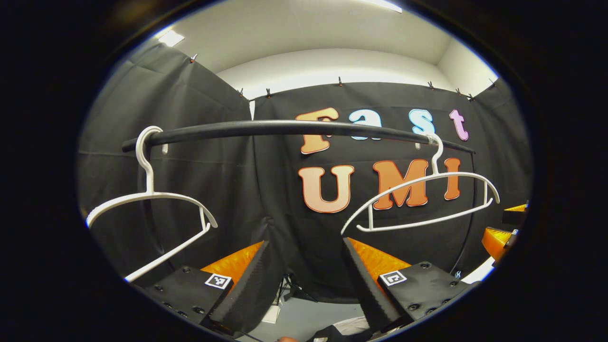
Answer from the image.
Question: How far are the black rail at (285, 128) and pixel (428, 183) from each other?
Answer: approximately 0.992 meters

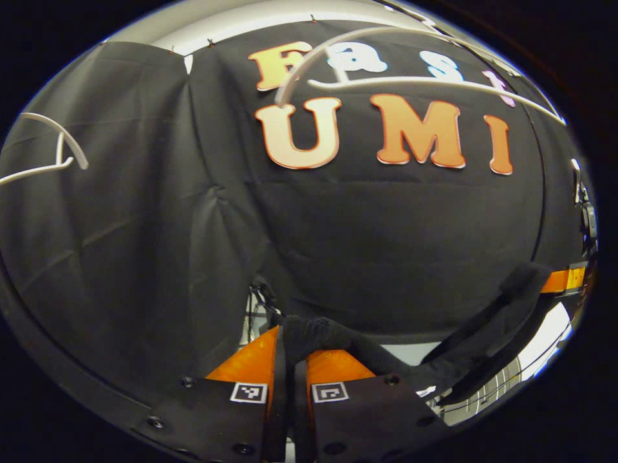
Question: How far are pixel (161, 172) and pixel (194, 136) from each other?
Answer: approximately 0.290 meters

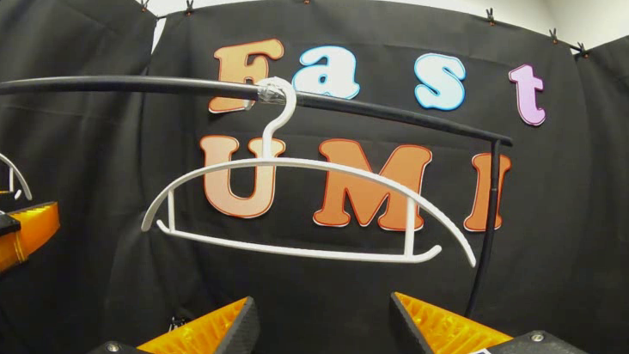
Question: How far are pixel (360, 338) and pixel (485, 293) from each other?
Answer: approximately 0.559 meters

